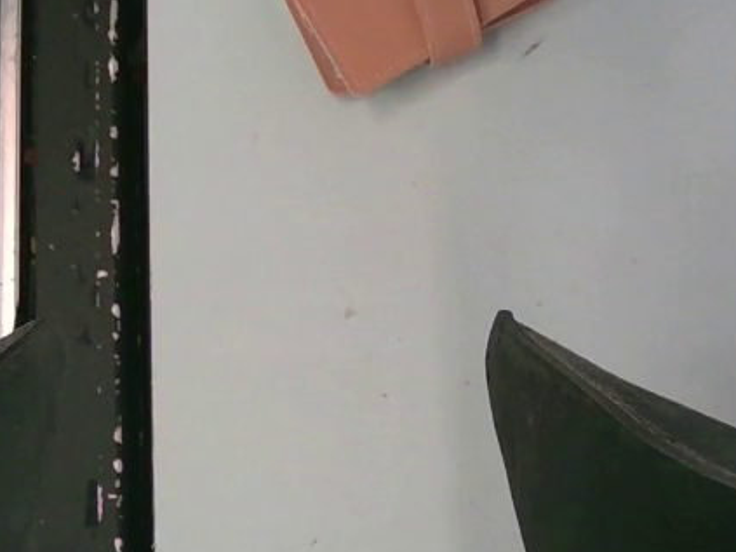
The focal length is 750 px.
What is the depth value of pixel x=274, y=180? About 0.323 m.
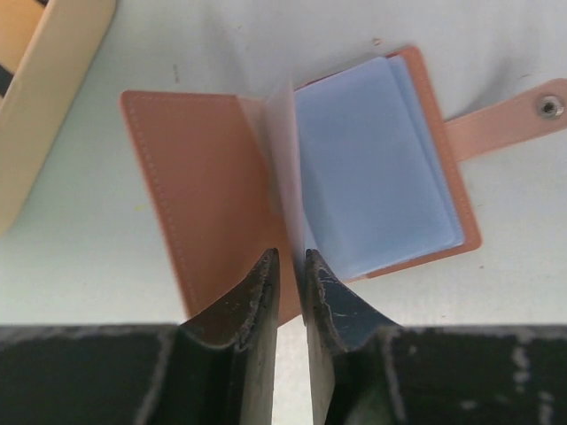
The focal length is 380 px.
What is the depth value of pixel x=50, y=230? About 0.218 m.
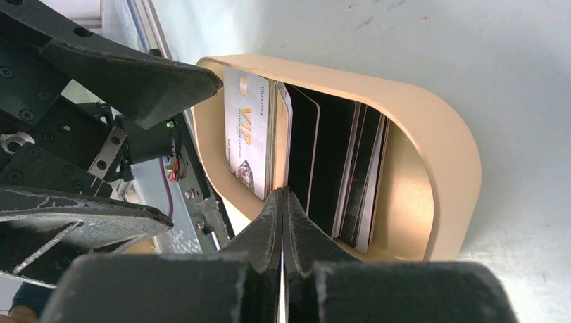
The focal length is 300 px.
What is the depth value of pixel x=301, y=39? About 0.180 m.
